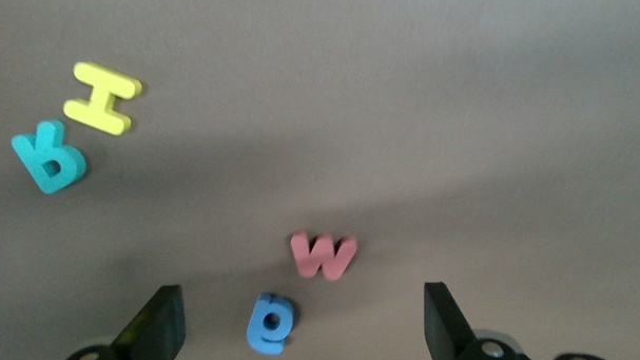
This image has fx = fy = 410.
In your own frame, how far and which ways do you need to move to touch the small blue foam letter near (271,323)?
=> left 0.9 inches; down 2.0 inches; forward 2.4 inches
